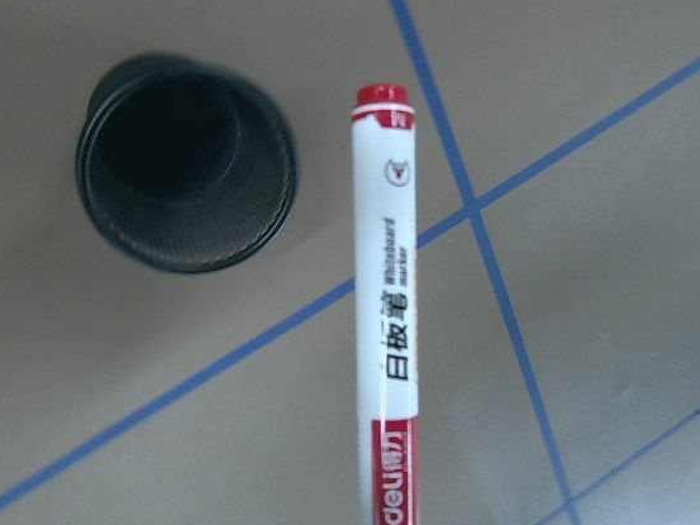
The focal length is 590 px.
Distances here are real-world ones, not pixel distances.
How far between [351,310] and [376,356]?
0.978ft

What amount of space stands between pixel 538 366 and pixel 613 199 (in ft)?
0.536

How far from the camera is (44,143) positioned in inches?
12.50

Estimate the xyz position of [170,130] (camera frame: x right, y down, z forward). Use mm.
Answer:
(-102, -75, 335)

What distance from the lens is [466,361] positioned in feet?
1.652

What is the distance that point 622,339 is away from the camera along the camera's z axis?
568mm

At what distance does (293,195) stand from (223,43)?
0.117 meters

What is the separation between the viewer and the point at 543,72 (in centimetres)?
41.3

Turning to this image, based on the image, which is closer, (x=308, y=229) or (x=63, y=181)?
(x=63, y=181)

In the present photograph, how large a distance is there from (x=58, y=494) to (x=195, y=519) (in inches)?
4.24

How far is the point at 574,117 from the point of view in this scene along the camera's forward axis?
1.439 feet

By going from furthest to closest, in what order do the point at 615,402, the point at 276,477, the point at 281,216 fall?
the point at 615,402, the point at 276,477, the point at 281,216

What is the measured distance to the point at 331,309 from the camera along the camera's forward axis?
0.429 metres

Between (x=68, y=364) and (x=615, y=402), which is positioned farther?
(x=615, y=402)

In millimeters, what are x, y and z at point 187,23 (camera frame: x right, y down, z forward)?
(-88, -129, 320)

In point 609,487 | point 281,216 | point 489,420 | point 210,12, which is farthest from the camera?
point 609,487

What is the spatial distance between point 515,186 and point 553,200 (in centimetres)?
4.1

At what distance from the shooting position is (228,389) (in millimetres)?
426

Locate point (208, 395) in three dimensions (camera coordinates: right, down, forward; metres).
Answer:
(-0.102, 0.096, 0.422)

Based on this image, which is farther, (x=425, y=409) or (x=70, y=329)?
(x=425, y=409)

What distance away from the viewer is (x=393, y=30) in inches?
14.27

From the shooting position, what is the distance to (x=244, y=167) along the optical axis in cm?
33.3

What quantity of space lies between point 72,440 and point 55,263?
0.434 ft
